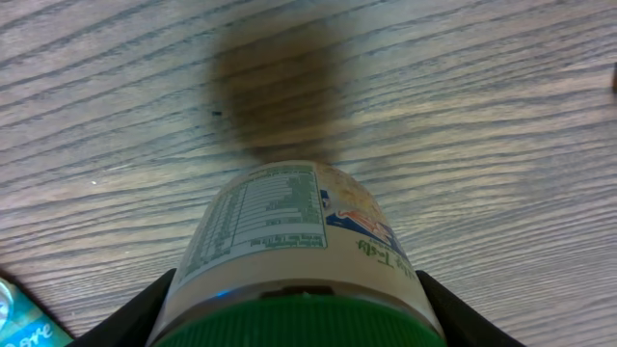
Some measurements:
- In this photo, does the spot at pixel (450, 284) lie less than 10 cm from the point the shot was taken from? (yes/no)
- No
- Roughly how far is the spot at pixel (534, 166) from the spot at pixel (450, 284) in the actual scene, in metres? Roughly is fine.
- approx 0.09 m
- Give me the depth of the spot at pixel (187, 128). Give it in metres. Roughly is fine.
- Somewhere near 0.14 m.
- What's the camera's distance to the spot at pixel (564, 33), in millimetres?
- 132 mm.
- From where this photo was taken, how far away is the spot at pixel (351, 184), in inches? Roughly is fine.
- I'd say 4 in.
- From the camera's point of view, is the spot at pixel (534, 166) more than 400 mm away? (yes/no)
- No
